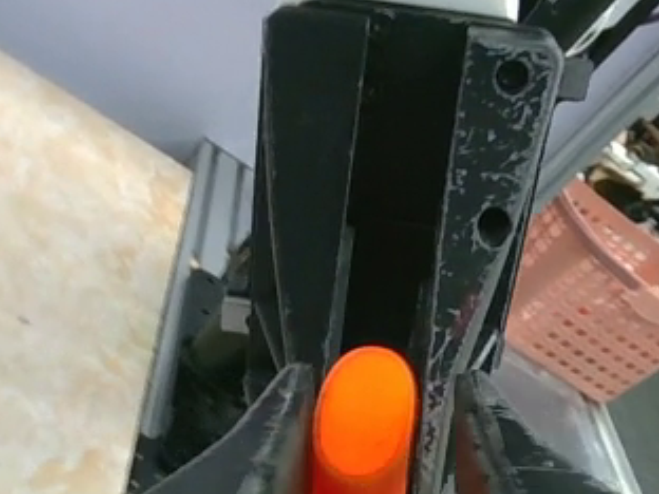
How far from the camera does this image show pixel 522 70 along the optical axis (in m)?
0.179

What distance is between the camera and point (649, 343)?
3.036 ft

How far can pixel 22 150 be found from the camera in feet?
2.065

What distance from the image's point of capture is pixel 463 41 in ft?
0.615

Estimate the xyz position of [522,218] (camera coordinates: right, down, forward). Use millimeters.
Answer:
(44, -6, 184)

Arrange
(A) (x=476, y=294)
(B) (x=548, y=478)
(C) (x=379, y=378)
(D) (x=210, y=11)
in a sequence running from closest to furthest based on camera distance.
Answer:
1. (B) (x=548, y=478)
2. (C) (x=379, y=378)
3. (A) (x=476, y=294)
4. (D) (x=210, y=11)

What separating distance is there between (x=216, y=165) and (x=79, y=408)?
36.3 cm

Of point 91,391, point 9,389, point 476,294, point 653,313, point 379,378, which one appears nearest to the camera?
point 379,378

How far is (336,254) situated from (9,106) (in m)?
0.553

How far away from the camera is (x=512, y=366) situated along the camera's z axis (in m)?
0.923

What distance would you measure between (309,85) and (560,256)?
0.754m

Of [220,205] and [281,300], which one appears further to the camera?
[220,205]

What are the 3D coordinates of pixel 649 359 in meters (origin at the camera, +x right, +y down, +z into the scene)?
(0.377, 0.133, 0.943)

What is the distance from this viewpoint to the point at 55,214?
60.2 cm

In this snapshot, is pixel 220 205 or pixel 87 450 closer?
pixel 87 450

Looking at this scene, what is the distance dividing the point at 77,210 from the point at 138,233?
50mm

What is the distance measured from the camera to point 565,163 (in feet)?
2.696

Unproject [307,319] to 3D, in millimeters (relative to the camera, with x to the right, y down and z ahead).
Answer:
(-4, 15, 175)

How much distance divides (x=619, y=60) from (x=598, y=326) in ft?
1.001

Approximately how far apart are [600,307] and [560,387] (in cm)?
12.1

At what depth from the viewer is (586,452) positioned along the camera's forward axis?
891mm

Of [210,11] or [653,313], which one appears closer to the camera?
[210,11]

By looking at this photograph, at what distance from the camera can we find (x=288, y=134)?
0.599 feet
